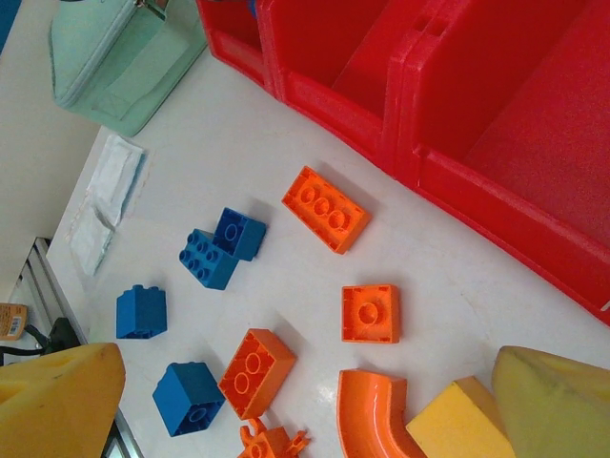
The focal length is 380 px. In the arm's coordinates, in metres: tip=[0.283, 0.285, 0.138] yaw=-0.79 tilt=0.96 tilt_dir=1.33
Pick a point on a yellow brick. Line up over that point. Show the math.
Yellow brick: at (462, 420)
Spot straight below the gripper: (454, 356)
Error right in the image ≈ 0.010 m
Error up in the image ≈ -0.024 m
Image right, in the arm's axes = (cos(yaw), sin(yaw)) = (cos(-0.79), sin(-0.79)) = (0.704, -0.710)
Image up, in the arm's axes = (-sin(yaw), cos(yaw)) = (0.710, 0.704)
Move = error right · image right + error up · image up = 0.010 · (0.704, -0.710) + (-0.024) · (0.710, 0.704) = (-0.010, -0.024) m
Goal = tip + move = (0.283, 0.285) + (-0.010, -0.024) = (0.273, 0.261) m
Length of the move = √((-0.010)² + (-0.024)²) = 0.026 m
Lined up before moving (within 0.02 m)? 0.026 ≥ 0.02, so no
